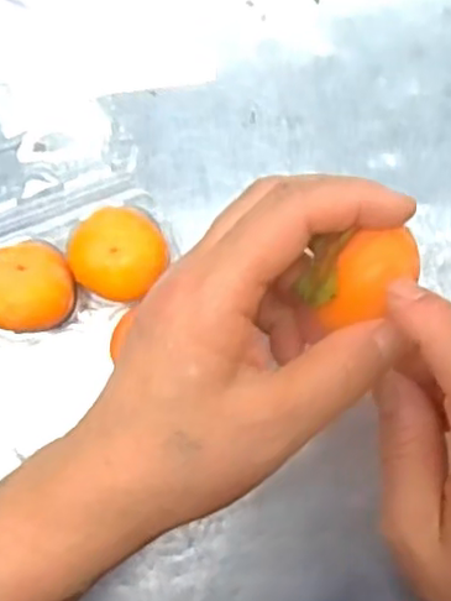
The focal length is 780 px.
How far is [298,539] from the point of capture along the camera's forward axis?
446mm

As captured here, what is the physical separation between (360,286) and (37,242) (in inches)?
9.18

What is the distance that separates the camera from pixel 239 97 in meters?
0.474

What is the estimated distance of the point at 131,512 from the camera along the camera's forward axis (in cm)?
24.5

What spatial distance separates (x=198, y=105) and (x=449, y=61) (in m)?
0.157

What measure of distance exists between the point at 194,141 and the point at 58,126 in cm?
7.9

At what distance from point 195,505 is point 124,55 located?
0.318m

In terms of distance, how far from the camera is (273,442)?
0.794 ft

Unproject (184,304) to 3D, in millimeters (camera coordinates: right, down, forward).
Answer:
(-12, 2, 243)

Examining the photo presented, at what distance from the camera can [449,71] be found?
1.556ft

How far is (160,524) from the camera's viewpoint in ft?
0.813

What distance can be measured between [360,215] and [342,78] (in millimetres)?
246

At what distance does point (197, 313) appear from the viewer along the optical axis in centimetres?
24.2

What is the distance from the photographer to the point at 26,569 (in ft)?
0.808

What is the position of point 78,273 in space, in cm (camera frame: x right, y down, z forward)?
(-7.7, -1.4, 43.2)

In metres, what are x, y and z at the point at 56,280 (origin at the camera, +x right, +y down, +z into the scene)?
(-0.089, -0.010, 0.431)

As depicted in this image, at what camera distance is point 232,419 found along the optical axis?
24.0 centimetres

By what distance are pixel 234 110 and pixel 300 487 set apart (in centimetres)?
22.7
